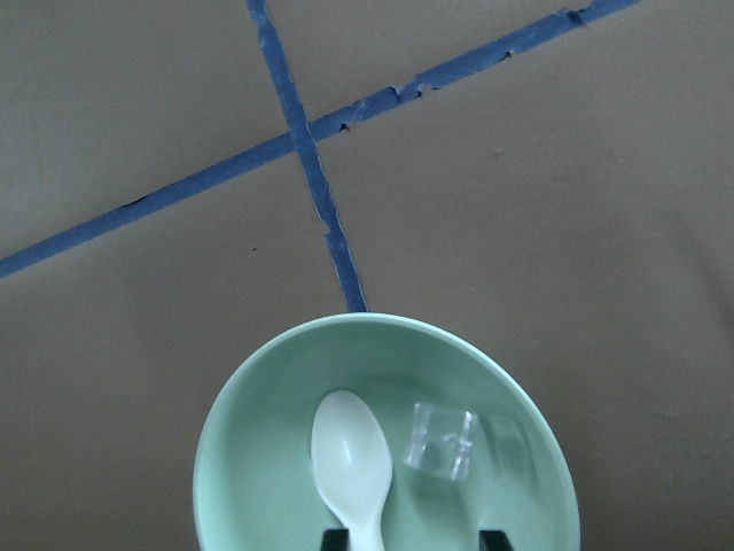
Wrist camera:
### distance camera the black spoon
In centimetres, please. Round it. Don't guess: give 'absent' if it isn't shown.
absent

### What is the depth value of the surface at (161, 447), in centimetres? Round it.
27 centimetres.

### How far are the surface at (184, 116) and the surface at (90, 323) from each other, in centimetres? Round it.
12 centimetres.

